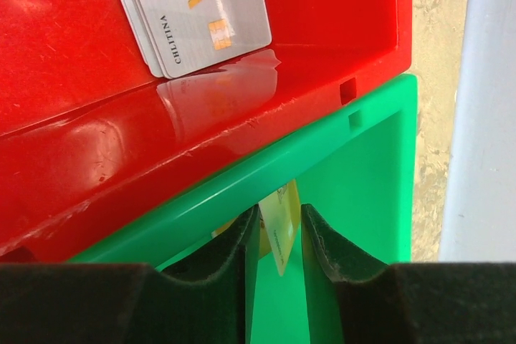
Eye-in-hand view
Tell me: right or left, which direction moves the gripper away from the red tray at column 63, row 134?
right
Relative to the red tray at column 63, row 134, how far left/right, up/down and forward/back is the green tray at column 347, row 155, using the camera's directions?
right 10.0 centimetres / down 0.4 centimetres / forward 4.1 centimetres
